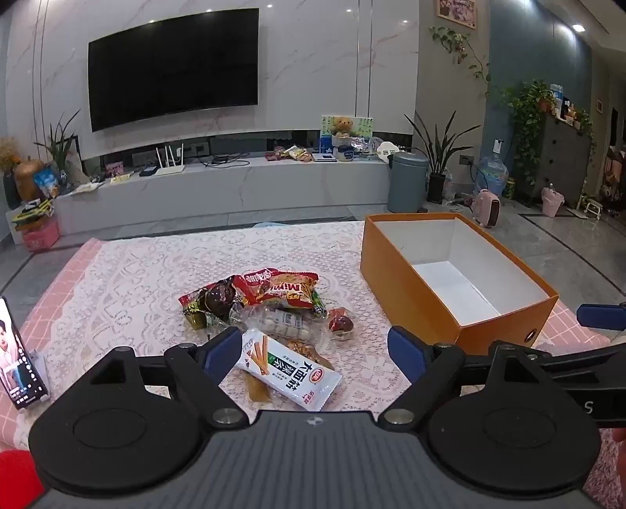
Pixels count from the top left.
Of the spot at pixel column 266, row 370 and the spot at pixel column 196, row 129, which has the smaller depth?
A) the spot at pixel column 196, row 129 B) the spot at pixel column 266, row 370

B

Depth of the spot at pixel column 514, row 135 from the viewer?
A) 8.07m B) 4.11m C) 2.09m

C

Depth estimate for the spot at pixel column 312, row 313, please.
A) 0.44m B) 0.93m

A

